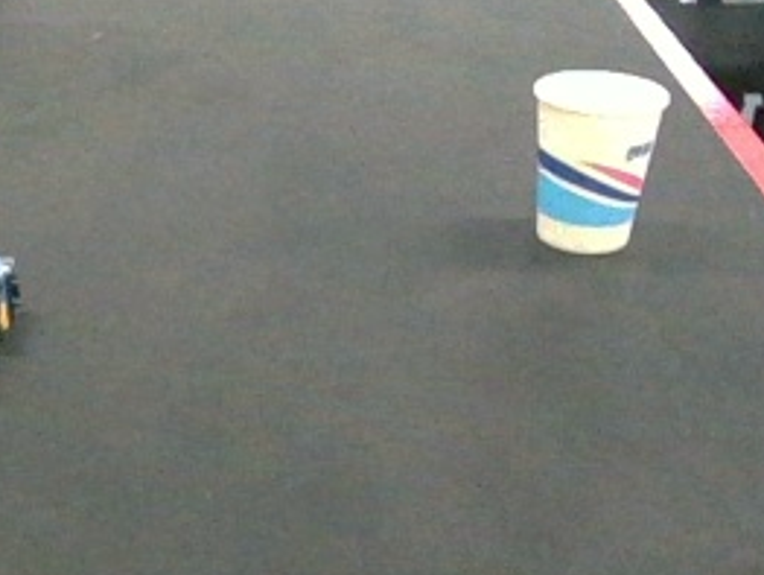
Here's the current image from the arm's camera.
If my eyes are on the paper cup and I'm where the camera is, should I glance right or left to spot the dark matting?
left
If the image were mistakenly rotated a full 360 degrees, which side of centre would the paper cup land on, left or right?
right
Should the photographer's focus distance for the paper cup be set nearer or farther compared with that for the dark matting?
farther
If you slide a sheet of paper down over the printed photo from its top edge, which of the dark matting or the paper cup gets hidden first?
the paper cup
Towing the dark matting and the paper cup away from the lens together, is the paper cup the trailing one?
no
